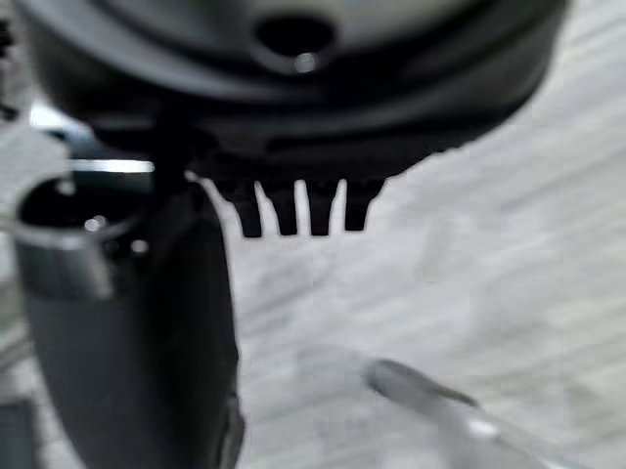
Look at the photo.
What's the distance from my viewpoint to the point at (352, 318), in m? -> About 0.618m
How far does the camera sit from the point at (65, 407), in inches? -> About 2.5in
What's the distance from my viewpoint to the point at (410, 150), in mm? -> About 72mm
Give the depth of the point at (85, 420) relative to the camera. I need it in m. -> About 0.064m
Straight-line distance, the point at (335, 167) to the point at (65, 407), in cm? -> About 8.2cm
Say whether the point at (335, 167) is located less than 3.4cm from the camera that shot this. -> No
